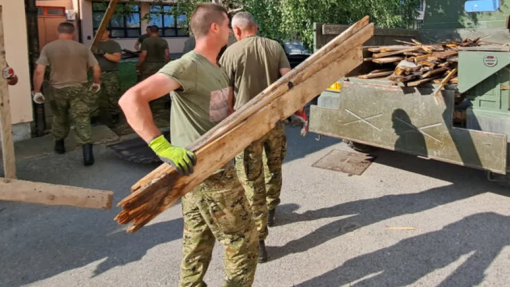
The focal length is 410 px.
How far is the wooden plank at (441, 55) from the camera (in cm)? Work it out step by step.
Edges: (429, 57), (457, 53)
Actual span ≈ 30.8 cm
Apparent span = √((457 − 429)² + (57 − 53)²) = 28 px
Distance = focal length × actual span / apparent span = 410 × 30.8 / 28 = 451.0 cm
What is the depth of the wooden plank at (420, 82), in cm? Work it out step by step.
Edges: (405, 85), (431, 80)
Actual span ≈ 26.5 cm
Apparent span = √((431 − 405)² + (85 − 80)²) = 26 px
Distance = focal length × actual span / apparent span = 410 × 26.5 / 26 = 417.9 cm
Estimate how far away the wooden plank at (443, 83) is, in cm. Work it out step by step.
Edges: (456, 68), (433, 94)
Actual span ≈ 34.3 cm
Apparent span = √((456 − 433)² + (94 − 68)²) = 35 px
Distance = focal length × actual span / apparent span = 410 × 34.3 / 35 = 401.8 cm
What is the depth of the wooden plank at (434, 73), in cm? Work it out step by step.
Edges: (421, 77), (447, 68)
Actual span ≈ 28.8 cm
Apparent span = √((447 − 421)² + (77 − 68)²) = 28 px
Distance = focal length × actual span / apparent span = 410 × 28.8 / 28 = 421.7 cm
